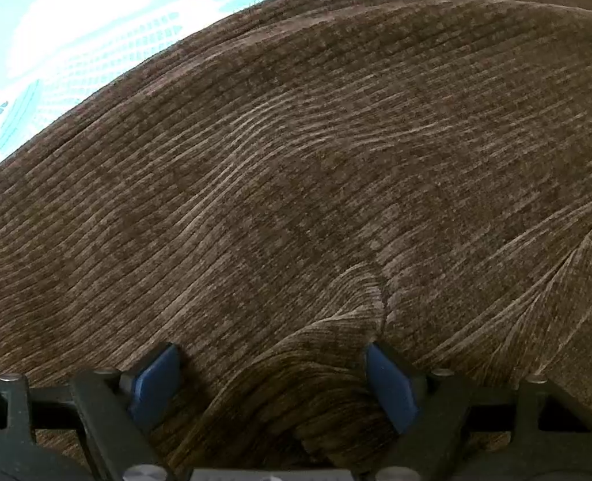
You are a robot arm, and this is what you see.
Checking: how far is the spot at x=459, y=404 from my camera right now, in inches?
about 3.3 in

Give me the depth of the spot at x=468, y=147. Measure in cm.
about 18.0 cm

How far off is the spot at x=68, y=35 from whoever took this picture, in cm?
about 24.2 cm

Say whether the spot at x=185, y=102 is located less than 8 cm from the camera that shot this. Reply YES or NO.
NO

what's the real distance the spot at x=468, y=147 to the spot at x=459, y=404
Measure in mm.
about 131 mm

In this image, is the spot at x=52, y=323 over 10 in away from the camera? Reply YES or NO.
NO

